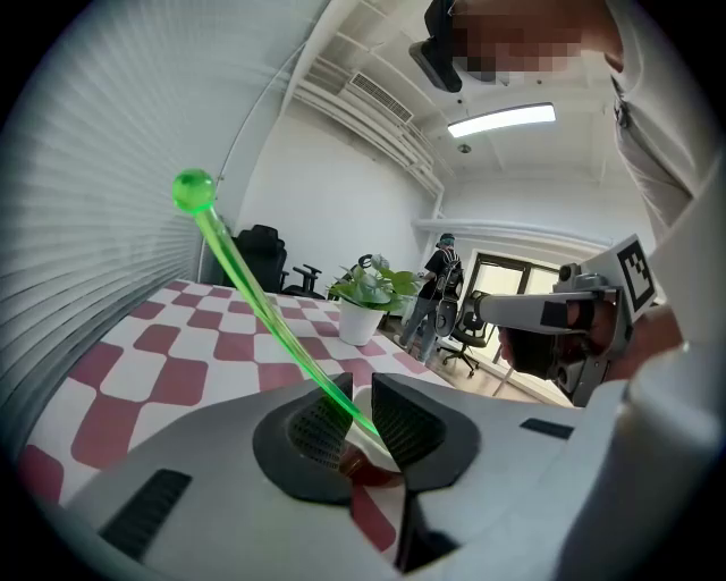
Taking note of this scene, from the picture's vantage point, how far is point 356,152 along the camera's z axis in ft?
6.931

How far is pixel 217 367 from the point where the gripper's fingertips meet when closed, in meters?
0.234

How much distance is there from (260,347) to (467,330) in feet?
9.331

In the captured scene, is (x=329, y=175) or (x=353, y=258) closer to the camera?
(x=329, y=175)

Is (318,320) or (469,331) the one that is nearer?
(318,320)

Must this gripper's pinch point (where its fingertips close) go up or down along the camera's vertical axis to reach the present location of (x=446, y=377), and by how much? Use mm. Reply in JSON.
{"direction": "down", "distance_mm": 959}

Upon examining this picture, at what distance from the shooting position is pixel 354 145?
206.3 centimetres

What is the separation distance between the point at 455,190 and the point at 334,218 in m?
2.357

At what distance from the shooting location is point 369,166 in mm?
2277

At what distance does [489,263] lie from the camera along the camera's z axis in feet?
8.291

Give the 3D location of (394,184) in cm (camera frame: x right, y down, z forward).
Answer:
(49.5, -180.1, 259.8)

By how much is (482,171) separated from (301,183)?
3.015 meters

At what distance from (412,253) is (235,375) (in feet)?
10.961

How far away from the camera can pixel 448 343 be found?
8.909 ft

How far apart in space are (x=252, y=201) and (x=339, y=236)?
1.201m

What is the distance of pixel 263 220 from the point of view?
174.1 centimetres

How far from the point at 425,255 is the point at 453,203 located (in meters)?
1.115

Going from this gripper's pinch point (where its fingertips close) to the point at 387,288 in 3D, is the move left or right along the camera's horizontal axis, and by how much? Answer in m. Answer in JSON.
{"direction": "right", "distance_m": 0.034}

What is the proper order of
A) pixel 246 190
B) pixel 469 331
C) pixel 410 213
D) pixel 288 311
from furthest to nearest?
1. pixel 410 213
2. pixel 469 331
3. pixel 246 190
4. pixel 288 311

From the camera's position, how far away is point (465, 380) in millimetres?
1774

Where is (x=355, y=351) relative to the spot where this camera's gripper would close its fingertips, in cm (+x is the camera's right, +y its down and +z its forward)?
(-2.8, 7.9, 25.4)

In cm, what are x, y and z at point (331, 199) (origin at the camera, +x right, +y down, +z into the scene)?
(-44.5, -124.2, 213.0)

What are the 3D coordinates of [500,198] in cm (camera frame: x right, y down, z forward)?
(217.5, -149.0, 211.7)

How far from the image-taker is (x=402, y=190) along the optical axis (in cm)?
271.5

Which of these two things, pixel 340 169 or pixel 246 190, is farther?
pixel 340 169

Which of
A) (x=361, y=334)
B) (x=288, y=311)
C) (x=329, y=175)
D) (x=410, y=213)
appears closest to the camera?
(x=361, y=334)

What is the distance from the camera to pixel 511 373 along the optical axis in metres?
1.427
